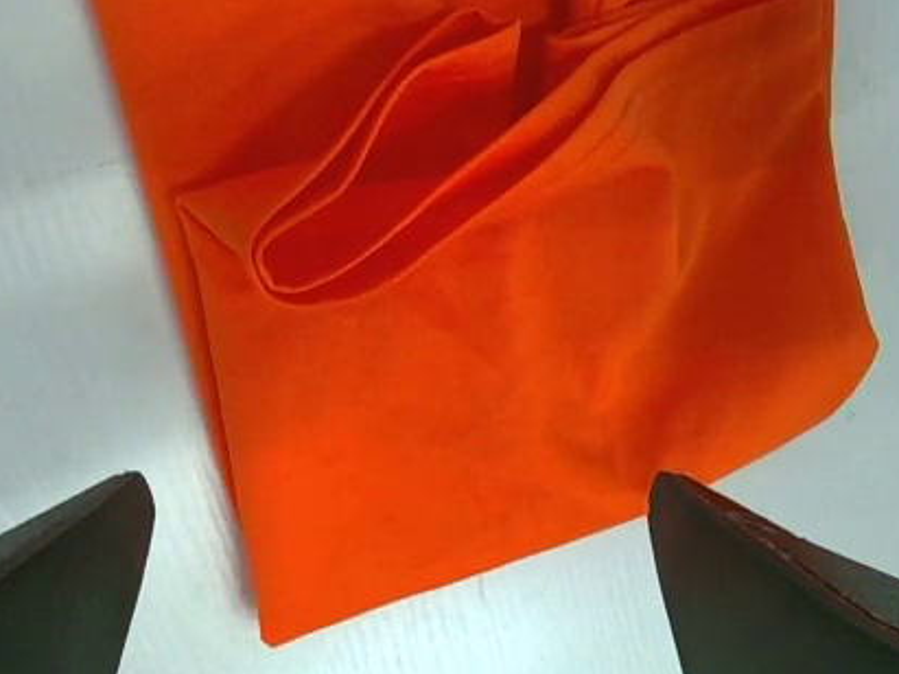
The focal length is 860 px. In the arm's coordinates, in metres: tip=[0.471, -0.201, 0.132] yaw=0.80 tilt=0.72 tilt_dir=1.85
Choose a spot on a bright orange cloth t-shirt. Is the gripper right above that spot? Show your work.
Bright orange cloth t-shirt: at (480, 117)
Going straight down, the gripper lands at: (231, 379)
Error right in the picture: about 0.068 m
Error up in the picture: about 0.070 m
Picture right, in the arm's axes = (cos(yaw), sin(yaw)) = (cos(0.80), sin(0.80)) = (0.697, 0.717)
Picture up, in the arm's axes = (-sin(yaw), cos(yaw)) = (-0.717, 0.697)
Move = error right * picture right + error up * picture up = 0.068 * (0.697, 0.717) + 0.070 * (-0.717, 0.697) = (-0.003, 0.098) m
New position = tip + move = (0.471, -0.201) + (-0.003, 0.098) = (0.468, -0.103) m
Distance to move = sqrt((-0.003)^2 + 0.098^2) = 0.098 m
Lined up (within 0.02 m)? 0.098 >= 0.02, so no
